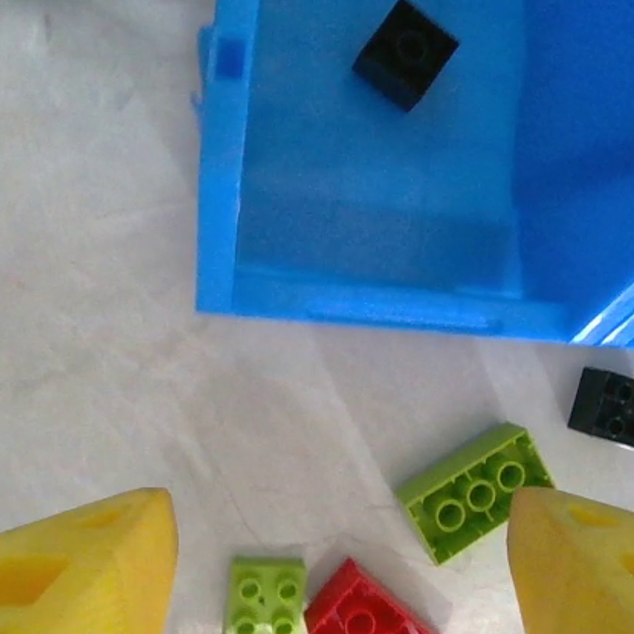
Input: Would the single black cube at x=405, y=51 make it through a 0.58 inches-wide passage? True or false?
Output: False
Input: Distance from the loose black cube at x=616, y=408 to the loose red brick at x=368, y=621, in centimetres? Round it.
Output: I get 15 centimetres.
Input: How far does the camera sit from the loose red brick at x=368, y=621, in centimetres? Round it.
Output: Roughly 25 centimetres.
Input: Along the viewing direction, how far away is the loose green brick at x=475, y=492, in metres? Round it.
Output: Its depth is about 0.27 metres.
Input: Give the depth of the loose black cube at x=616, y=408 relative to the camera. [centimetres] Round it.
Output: Depth: 28 centimetres.
